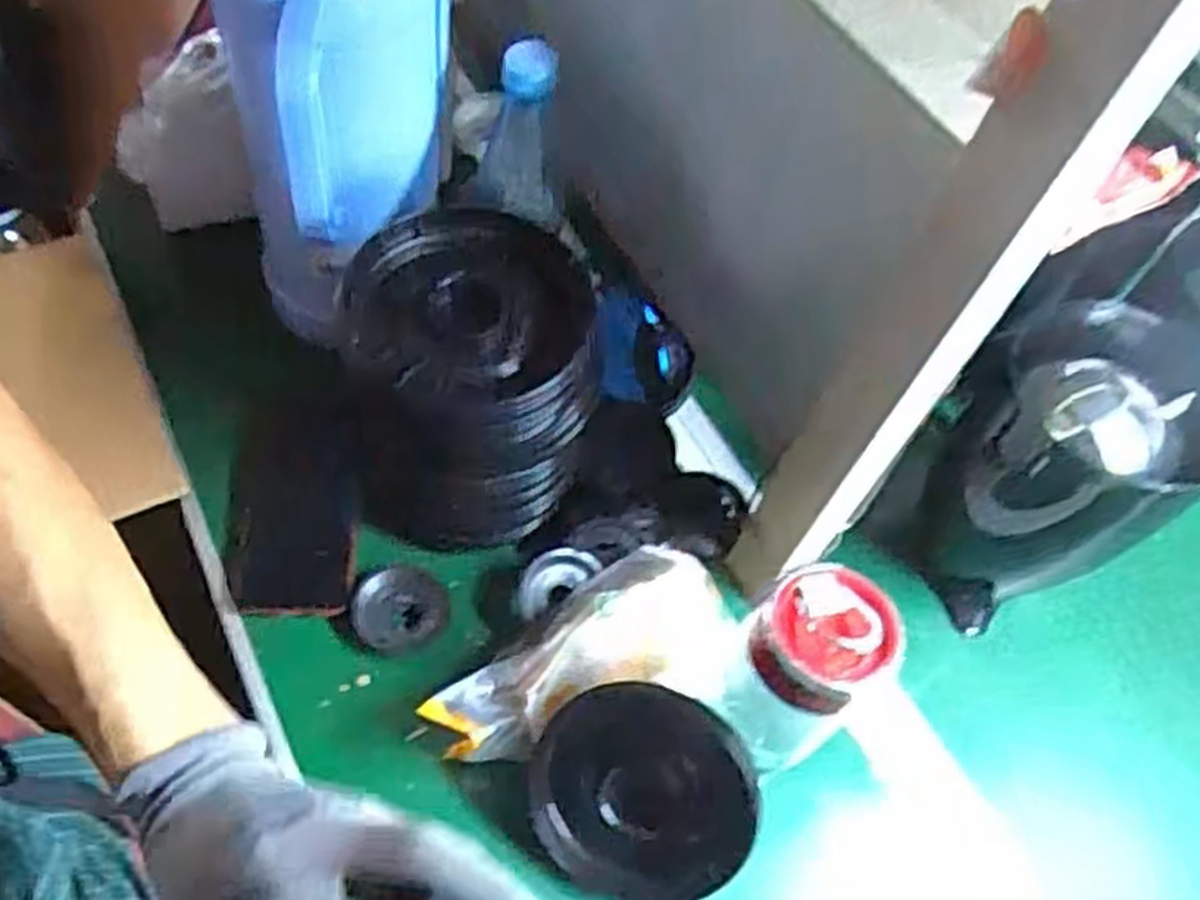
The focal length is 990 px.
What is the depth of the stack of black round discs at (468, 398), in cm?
59.8
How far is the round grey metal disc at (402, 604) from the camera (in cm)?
61.7
